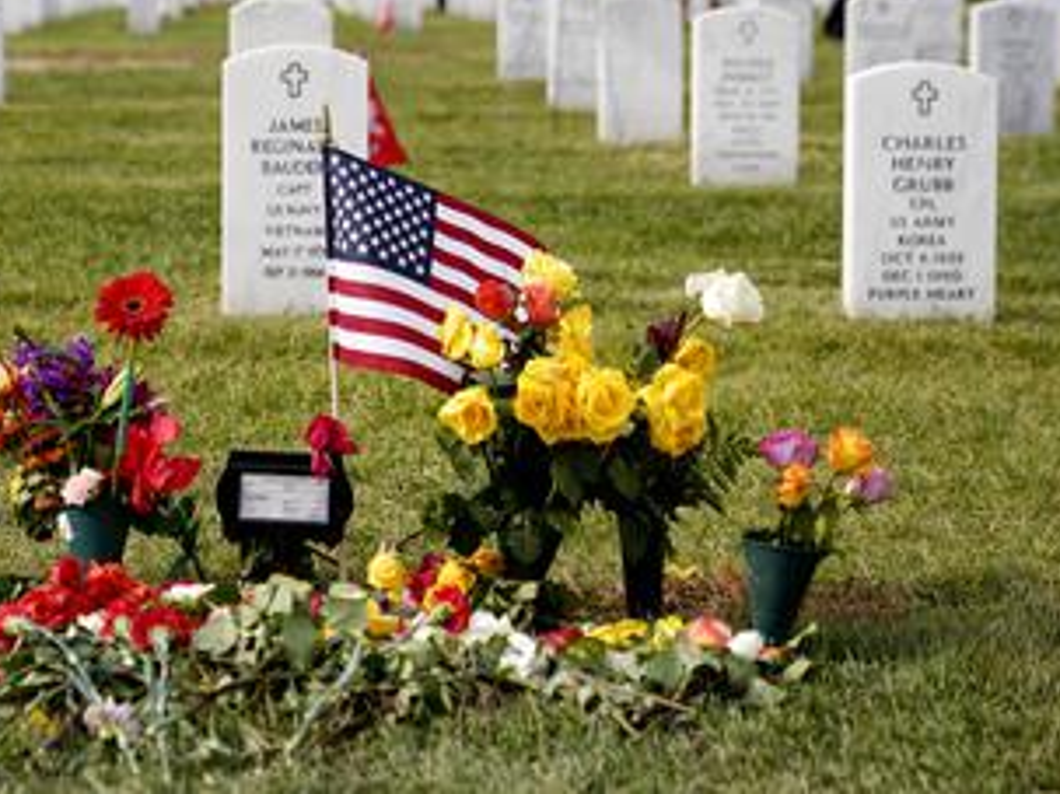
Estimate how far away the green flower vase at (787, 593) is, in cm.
616.8
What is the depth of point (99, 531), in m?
6.596
